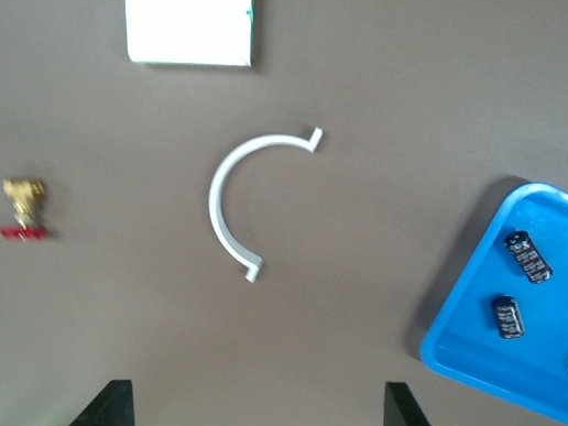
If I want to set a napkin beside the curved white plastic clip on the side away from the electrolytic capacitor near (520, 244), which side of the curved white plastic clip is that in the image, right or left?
left
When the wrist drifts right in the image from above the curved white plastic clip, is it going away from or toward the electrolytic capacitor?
toward
